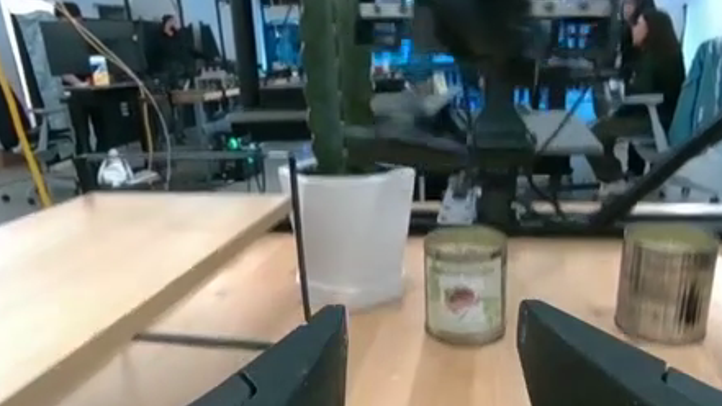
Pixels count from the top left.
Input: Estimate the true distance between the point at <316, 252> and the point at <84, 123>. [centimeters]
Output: 395.6 cm
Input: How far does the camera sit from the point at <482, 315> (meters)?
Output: 0.462 m
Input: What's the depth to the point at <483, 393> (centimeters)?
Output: 40.0 cm
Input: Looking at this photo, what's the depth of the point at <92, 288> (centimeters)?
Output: 26.9 cm
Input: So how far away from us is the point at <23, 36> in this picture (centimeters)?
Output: 393.4 cm
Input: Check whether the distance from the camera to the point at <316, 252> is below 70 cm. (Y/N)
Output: Y
